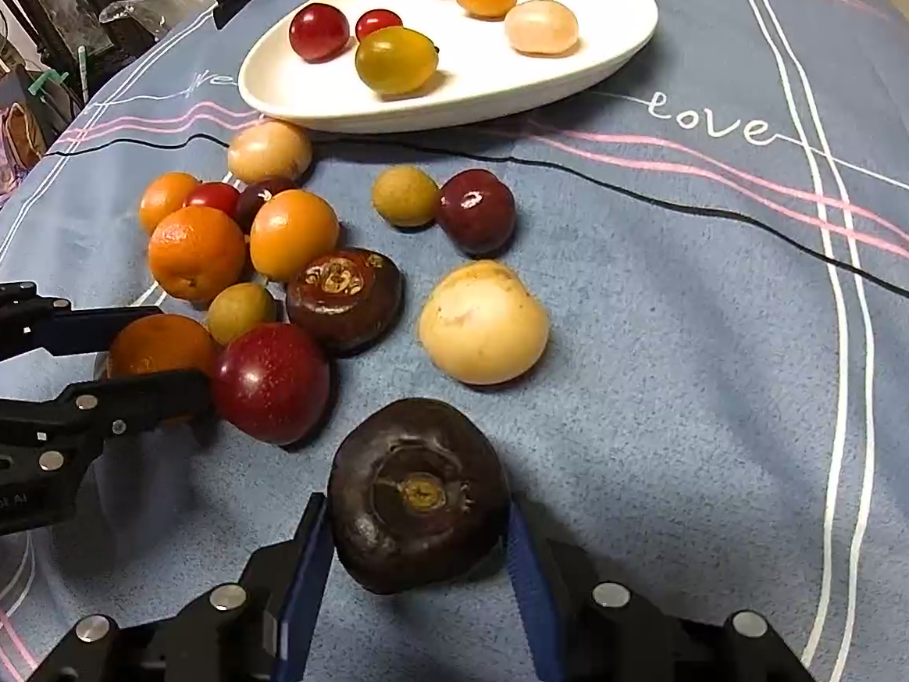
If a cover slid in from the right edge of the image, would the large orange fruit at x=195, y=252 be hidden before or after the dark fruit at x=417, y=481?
after
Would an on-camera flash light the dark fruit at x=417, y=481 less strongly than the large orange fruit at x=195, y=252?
no
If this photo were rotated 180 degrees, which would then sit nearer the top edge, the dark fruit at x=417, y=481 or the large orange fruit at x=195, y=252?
the dark fruit
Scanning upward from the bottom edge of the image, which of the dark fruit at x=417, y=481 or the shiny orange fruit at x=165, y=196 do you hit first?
the dark fruit
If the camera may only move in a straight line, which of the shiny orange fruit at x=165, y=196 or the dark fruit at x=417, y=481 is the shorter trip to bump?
the dark fruit
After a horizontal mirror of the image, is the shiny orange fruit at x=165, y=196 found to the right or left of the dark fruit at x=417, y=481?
right
